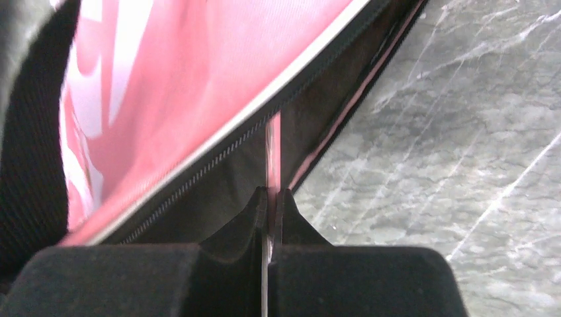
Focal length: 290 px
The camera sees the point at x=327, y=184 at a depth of 22.6 centimetres.
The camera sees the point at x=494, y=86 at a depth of 18.6 centimetres.
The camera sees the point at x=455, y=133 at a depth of 19.9 centimetres.
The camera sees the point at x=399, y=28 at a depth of 18.6 centimetres.
